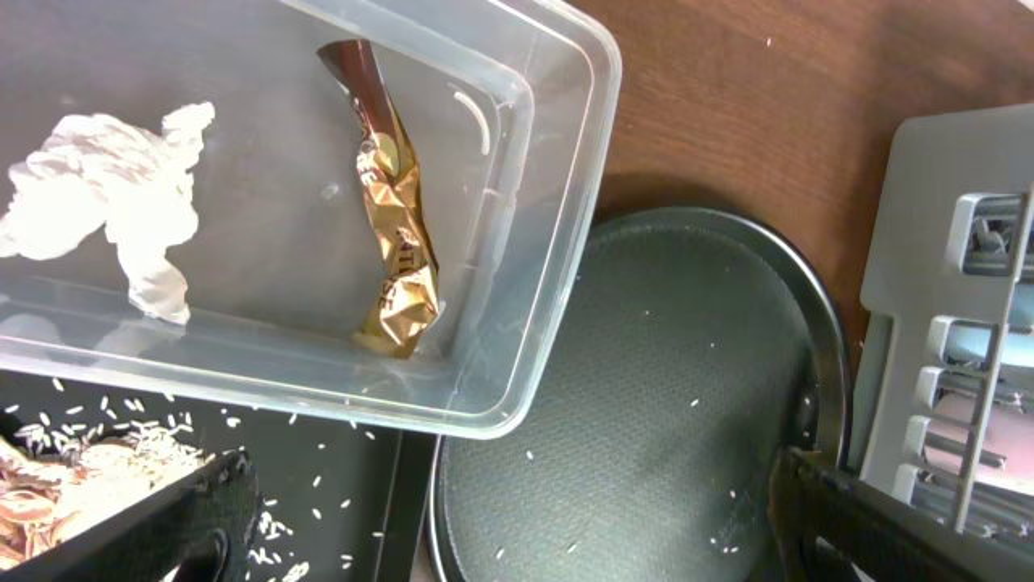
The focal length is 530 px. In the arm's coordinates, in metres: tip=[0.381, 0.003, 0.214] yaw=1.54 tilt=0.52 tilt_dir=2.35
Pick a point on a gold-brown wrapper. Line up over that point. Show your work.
Gold-brown wrapper: at (404, 314)
Going straight down, the gripper lands at: (378, 325)
Gap right in the picture: about 0.013 m
Gap up in the picture: about 0.005 m
Picture right, in the arm's axes = (cos(yaw), sin(yaw)) = (cos(1.54), sin(1.54)) = (0.031, 1.000)
Picture up, in the arm's axes = (-sin(yaw), cos(yaw)) = (-1.000, 0.031)
Move = gap right * picture right + gap up * picture up = 0.013 * (0.031, 1.000) + 0.005 * (-1.000, 0.031) = (-0.005, 0.013) m
Goal = tip + move = (0.381, 0.003) + (-0.005, 0.013) = (0.376, 0.016) m
Distance to move = sqrt((-0.005)^2 + 0.013^2) = 0.014 m
Lined up already (within 0.02 m)? 0.014 < 0.02, so yes
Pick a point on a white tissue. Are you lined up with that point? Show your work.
White tissue: at (105, 177)
Going straight down, the gripper lands at: (378, 325)
Gap right in the picture: about -0.110 m
Gap up in the picture: about 0.068 m
Picture right, in the arm's axes = (cos(yaw), sin(yaw)) = (cos(1.54), sin(1.54)) = (0.031, 1.000)
Picture up, in the arm's axes = (-sin(yaw), cos(yaw)) = (-1.000, 0.031)
Move = gap right * picture right + gap up * picture up = -0.110 * (0.031, 1.000) + 0.068 * (-1.000, 0.031) = (-0.071, -0.108) m
Goal = tip + move = (0.381, 0.003) + (-0.071, -0.108) = (0.310, -0.105) m
Distance to move = sqrt((-0.071)^2 + (-0.108)^2) = 0.129 m
Lined up (within 0.02 m)? 0.129 >= 0.02, so no
